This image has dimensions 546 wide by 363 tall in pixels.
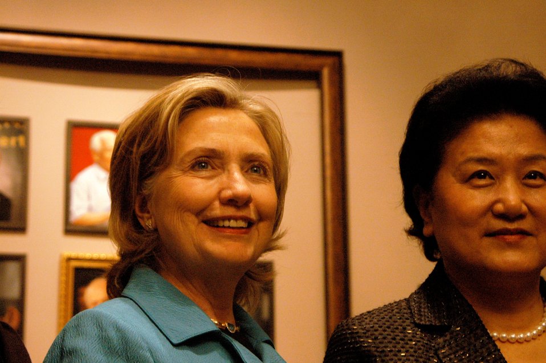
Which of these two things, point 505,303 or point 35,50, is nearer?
point 505,303

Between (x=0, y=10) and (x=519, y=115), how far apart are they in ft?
6.20

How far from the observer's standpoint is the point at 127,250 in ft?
6.34

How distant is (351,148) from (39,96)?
3.89 feet

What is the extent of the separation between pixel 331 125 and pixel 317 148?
0.11 meters

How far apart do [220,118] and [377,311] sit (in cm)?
62

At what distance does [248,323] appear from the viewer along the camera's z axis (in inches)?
81.4

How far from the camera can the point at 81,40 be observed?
9.34ft

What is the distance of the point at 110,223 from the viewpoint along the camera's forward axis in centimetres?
199

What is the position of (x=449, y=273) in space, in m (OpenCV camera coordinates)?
(0.44, 0.23, 1.93)

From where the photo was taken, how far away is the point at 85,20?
287 cm

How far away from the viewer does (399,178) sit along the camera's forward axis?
10.1 ft

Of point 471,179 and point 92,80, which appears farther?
point 92,80

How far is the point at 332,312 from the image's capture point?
9.41 feet

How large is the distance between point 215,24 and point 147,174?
1.23 m

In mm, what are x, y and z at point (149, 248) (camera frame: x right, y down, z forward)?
(-307, 165, 1919)

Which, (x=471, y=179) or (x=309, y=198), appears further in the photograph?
(x=309, y=198)

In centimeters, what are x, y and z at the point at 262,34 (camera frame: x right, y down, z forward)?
(-4, -58, 303)

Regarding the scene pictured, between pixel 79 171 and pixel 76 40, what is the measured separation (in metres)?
0.48

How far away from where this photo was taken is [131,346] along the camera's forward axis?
1564 millimetres

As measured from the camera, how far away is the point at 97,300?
2732mm
